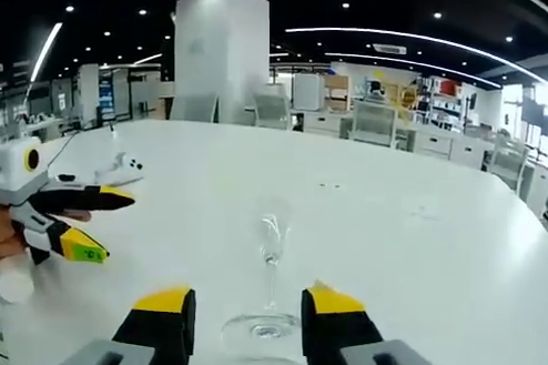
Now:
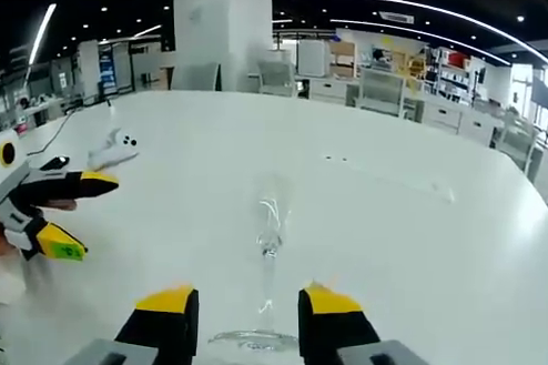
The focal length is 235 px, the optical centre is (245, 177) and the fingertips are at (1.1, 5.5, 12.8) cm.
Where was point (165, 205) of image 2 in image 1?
[173, 223]
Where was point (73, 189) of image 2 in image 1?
[90, 201]
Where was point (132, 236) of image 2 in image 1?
[143, 248]
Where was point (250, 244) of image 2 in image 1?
[250, 258]
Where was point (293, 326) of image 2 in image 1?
[296, 325]
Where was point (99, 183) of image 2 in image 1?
[116, 198]
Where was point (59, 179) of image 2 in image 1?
[77, 190]
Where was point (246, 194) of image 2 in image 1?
[246, 215]
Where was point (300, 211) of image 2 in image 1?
[297, 230]
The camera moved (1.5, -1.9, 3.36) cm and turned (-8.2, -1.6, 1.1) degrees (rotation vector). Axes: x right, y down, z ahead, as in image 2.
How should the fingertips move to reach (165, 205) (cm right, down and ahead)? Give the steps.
Same point in image 1: (173, 223)
Lens distortion: small
Corrected for the turn = (173, 223) rotated by (8.2, 1.6, -1.1) degrees = (182, 190)
Disparity in x = 182 - 165 = 17 px
Pixels from centre = 182 - 245 = -63 px
Depth = (focal length * move right - pixels from centre * move ahead) / disparity = (235 * 1.5 - (-63) * 3.36) / 17 = (352.5 - (-211.68)) / 17 = 564.18 / 17 = 33.2 cm
Right of the camera: about -11.9 cm
Down from the camera: about 4.3 cm
Offset = (right, down, depth) - fingertips = (-11.9, 4.3, 33.2) - (1.1, 5.5, 12.8) = (-13.0, -1.2, 20.4) cm
Between the fingers? no
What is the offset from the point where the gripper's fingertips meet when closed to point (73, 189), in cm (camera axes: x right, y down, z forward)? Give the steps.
Same point in image 1: (90, 201)
Lens distortion: too large to triangulate
Depth: about 23.1 cm
Right of the camera: about -21.1 cm
Down from the camera: about 1.5 cm
Offset = (right, down, depth) - fingertips = (-21.1, 1.5, 23.1) - (1.1, 5.5, 12.8) = (-22.2, -4.0, 10.3) cm
Between the fingers? no
